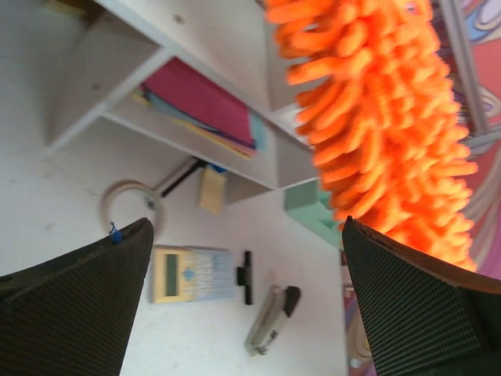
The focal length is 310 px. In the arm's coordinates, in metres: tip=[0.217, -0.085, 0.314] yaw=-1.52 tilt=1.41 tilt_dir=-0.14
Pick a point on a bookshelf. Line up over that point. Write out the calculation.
Bookshelf: at (127, 43)
Going straight down, the gripper lands at: (28, 283)
Error right in the image ≈ -0.028 m, ignoring height (the point only appears right of the landing spot because of the viewpoint)
Error up in the image ≈ 0.201 m
Image right, in the arm's axes = (cos(yaw), sin(yaw)) = (cos(-1.52), sin(-1.52)) = (0.051, -0.999)
Image up, in the arm's axes = (-sin(yaw), cos(yaw)) = (0.999, 0.051)
Move = error right * image right + error up * image up = -0.028 * (0.051, -0.999) + 0.201 * (0.999, 0.051) = (0.199, 0.038) m
Goal = tip + move = (0.217, -0.085) + (0.199, 0.038) = (0.416, -0.047) m
Distance to move = sqrt(0.199^2 + 0.038^2) = 0.203 m
Lined up already (within 0.02 m)? 0.203 >= 0.02, so no
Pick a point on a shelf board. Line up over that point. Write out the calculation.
Shelf board: at (131, 113)
Going straight down, the gripper lands at: (28, 283)
Error right in the image ≈ 0.015 m
Error up in the image ≈ 0.170 m
Image right, in the arm's axes = (cos(yaw), sin(yaw)) = (cos(-1.52), sin(-1.52)) = (0.051, -0.999)
Image up, in the arm's axes = (-sin(yaw), cos(yaw)) = (0.999, 0.051)
Move = error right * image right + error up * image up = 0.015 * (0.051, -0.999) + 0.170 * (0.999, 0.051) = (0.171, -0.006) m
Goal = tip + move = (0.217, -0.085) + (0.171, -0.006) = (0.388, -0.091) m
Distance to move = sqrt(0.171^2 + (-0.006)^2) = 0.171 m
Lined up already (within 0.02 m)? 0.171 >= 0.02, so no
